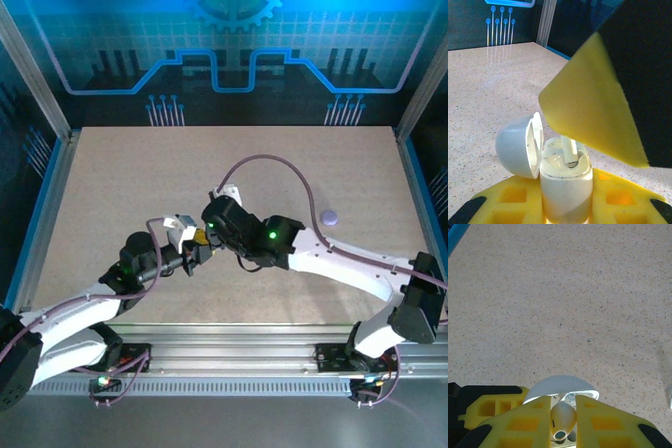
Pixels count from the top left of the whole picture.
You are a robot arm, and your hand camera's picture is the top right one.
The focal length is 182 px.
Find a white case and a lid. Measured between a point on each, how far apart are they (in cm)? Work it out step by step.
White case: pixel (565, 186), depth ≈ 6.0 cm
Lid: pixel (520, 144), depth ≈ 6.3 cm
Offset across the image ≈ 2.0 cm
Depth offset = 6.3 − 6.0 = 0.3 cm
Distance = √(offset across the image² + depth offset²) = √(2.0² + 0.3²) = 2.0 cm
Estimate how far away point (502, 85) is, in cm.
48.1
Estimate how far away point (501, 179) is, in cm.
27.6
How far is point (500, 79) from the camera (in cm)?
49.9
